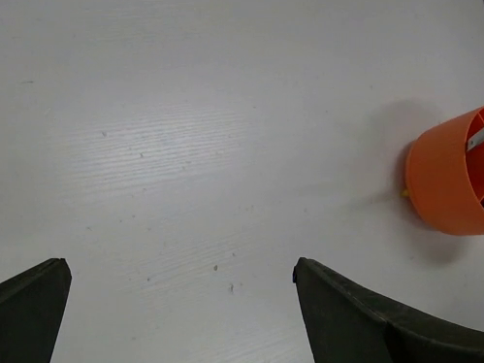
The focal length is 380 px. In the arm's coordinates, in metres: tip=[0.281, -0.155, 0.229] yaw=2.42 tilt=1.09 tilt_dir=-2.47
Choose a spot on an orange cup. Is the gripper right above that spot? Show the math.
Orange cup: at (449, 180)
Spot straight below the gripper: (113, 280)
Gap right in the picture ~ 0.355 m
Gap up in the picture ~ 0.110 m
Picture right, in the arm's axes = (cos(yaw), sin(yaw)) = (cos(2.42), sin(2.42)) = (-0.751, 0.661)
Picture up, in the arm's axes = (-sin(yaw), cos(yaw)) = (-0.661, -0.751)
Move = gap right * picture right + gap up * picture up = 0.355 * (-0.751, 0.661) + 0.110 * (-0.661, -0.751) = (-0.339, 0.152) m
Target = tip + move = (0.281, -0.155) + (-0.339, 0.152) = (-0.058, -0.003) m
Length of the move = sqrt((-0.339)**2 + 0.152**2) = 0.372 m
Lined up (within 0.02 m)? 0.372 >= 0.02, so no
